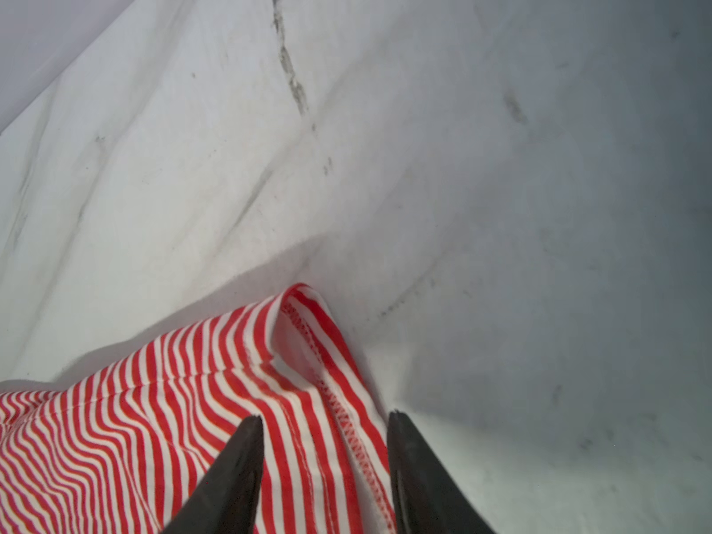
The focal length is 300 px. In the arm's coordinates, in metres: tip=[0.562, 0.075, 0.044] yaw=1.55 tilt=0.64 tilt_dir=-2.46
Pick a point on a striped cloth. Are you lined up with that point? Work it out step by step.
Striped cloth: pixel (94, 457)
Where the gripper would land if lowered straight down: (340, 405)
Error right in the image ≈ -0.143 m
Error up in the image ≈ -0.051 m
Image right, in the arm's axes = (cos(yaw), sin(yaw)) = (cos(1.55), sin(1.55)) = (0.021, 1.000)
Image up, in the arm's axes = (-sin(yaw), cos(yaw)) = (-1.000, 0.021)
Move = error right * image right + error up * image up = -0.143 * (0.021, 1.000) + (-0.051) * (-1.000, 0.021) = (0.048, -0.144) m
Target = tip + move = (0.562, 0.075) + (0.048, -0.144) = (0.610, -0.069) m
Length of the move = sqrt(0.048^2 + (-0.144)^2) = 0.152 m
Lined up (within 0.02 m)? 0.152 >= 0.02, so no
